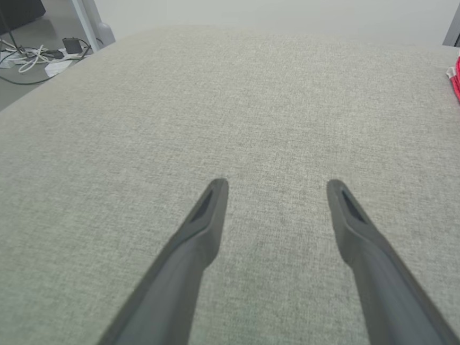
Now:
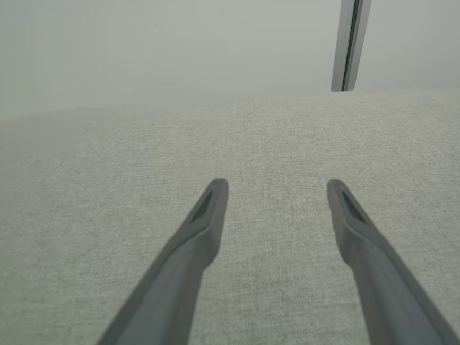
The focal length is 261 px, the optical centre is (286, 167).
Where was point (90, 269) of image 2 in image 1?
[290, 115]
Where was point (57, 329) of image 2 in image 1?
[277, 141]
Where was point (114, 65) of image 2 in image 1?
[240, 0]
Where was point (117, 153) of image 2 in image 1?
[282, 54]
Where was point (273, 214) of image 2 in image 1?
[424, 111]
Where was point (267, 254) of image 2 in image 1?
[424, 132]
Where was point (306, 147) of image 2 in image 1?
[445, 76]
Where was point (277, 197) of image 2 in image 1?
[425, 102]
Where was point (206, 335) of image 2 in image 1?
[384, 163]
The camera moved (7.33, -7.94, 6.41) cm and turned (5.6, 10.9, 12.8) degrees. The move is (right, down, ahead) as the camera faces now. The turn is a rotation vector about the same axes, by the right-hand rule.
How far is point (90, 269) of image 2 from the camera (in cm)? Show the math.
Match in image 1: (290, 115)
Lens distortion: too large to triangulate
Depth by eye ~ 15.4 cm
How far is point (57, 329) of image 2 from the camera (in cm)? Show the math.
Match in image 1: (277, 141)
Lens distortion: too large to triangulate
Depth by eye ~ 12.8 cm
